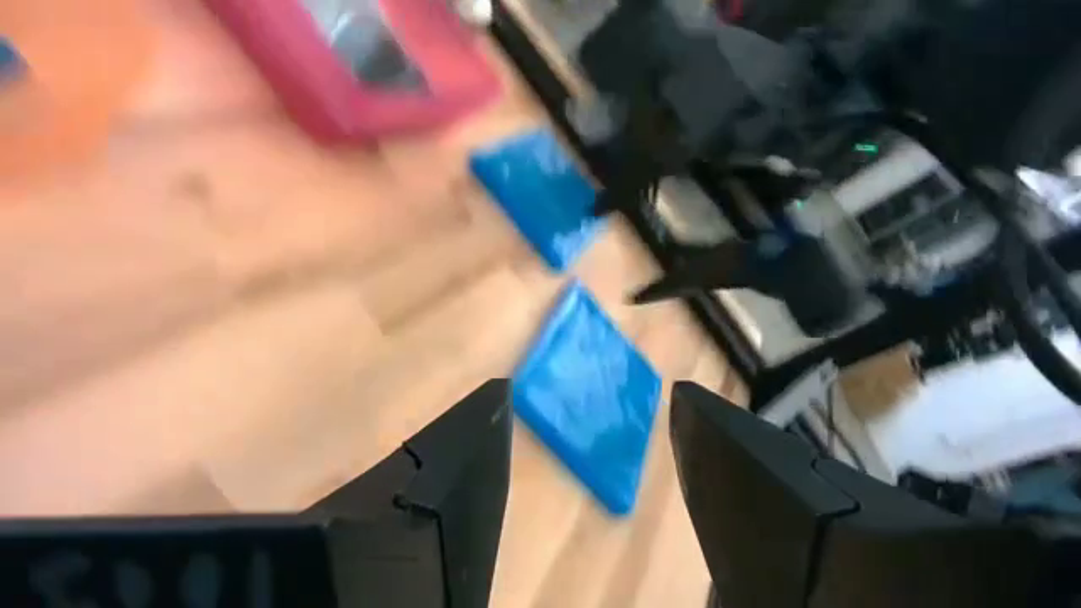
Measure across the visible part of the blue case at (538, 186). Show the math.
Real size ≈ 15.0 cm
Endpoints: (502, 140), (586, 246)
Size in pixels = sqrt((586 - 502)^2 + (246 - 140)^2) = 135 px
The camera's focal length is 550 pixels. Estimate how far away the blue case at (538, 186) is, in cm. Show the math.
Distance = focal length * real size / size in pixels = 550 * 15.0 / 135 = 61.1 cm
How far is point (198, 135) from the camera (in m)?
0.34
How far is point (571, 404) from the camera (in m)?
0.47
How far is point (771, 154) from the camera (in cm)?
24.6
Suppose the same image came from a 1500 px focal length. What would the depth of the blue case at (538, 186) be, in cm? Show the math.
Distance = focal length * real size / size in pixels = 1500 * 15.0 / 135 = 166.7 cm
